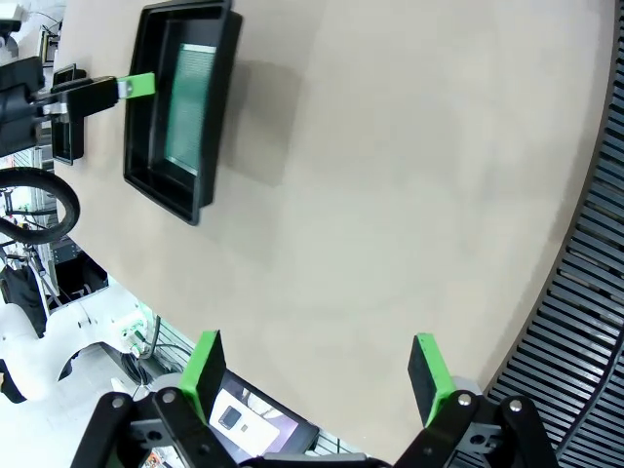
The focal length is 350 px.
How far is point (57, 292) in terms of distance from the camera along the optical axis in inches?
80.56

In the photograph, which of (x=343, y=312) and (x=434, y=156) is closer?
(x=434, y=156)

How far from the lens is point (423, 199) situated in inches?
9.71

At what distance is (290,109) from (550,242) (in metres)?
0.234

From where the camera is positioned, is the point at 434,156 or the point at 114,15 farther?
the point at 114,15

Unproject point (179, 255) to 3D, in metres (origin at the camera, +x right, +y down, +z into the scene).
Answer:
(-0.171, 0.016, 0.430)

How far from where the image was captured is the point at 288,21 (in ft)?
0.865

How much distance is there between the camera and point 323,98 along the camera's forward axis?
0.268 m

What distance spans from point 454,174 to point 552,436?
231 mm

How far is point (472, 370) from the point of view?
0.256 meters

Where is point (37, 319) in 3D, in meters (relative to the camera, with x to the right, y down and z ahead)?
(-1.514, 0.419, 1.464)

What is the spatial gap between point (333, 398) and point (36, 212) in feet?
5.651

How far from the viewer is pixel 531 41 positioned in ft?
0.563

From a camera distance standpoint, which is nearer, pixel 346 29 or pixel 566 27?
pixel 566 27

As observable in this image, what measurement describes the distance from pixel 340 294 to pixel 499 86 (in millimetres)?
215

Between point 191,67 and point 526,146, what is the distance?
0.926 ft

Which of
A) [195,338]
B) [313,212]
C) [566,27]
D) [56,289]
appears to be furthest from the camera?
[56,289]

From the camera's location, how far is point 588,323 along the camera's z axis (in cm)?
18.1

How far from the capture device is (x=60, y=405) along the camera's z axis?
2.415 m

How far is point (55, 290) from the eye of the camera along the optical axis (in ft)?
6.653

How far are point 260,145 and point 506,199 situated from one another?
0.710ft

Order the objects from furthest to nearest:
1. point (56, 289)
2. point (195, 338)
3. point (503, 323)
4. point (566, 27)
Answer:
point (56, 289)
point (195, 338)
point (503, 323)
point (566, 27)

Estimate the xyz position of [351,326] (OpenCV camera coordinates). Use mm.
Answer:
(36, 76, 311)
